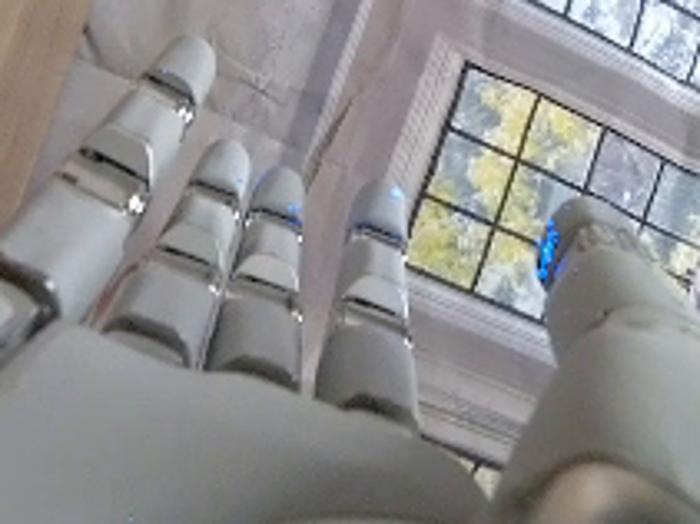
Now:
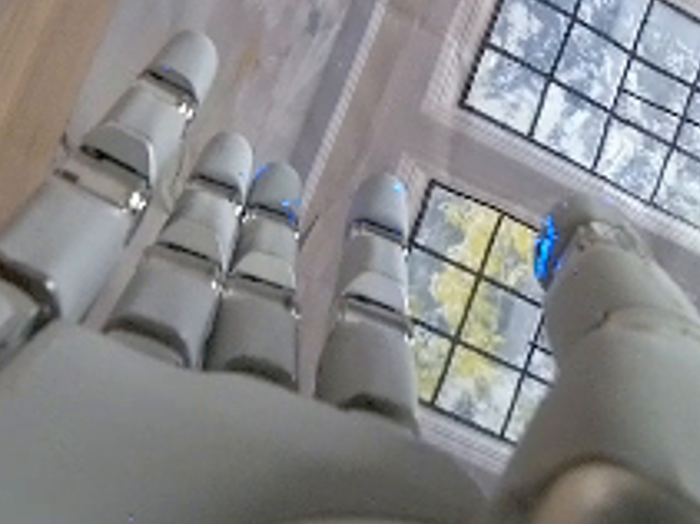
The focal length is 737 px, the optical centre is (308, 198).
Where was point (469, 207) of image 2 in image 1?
[505, 88]
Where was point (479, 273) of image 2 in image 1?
[517, 157]
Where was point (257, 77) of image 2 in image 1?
out of view
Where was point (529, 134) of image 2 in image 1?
[564, 12]
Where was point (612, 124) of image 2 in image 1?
[647, 1]
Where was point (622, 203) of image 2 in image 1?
[660, 84]
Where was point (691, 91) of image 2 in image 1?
out of view
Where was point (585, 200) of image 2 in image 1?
[620, 81]
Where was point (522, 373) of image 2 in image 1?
hidden
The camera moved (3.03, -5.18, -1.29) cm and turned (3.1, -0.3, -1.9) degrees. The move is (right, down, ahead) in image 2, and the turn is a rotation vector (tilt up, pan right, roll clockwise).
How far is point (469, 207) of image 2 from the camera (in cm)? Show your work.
Match in image 1: (505, 88)
Lens distortion: small, but non-square pixels can throw off triangulation
Depth ≈ 62.8 cm
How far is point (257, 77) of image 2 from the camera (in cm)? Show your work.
Match in image 1: out of view, so can't triangulate
Depth ≈ 61.1 cm
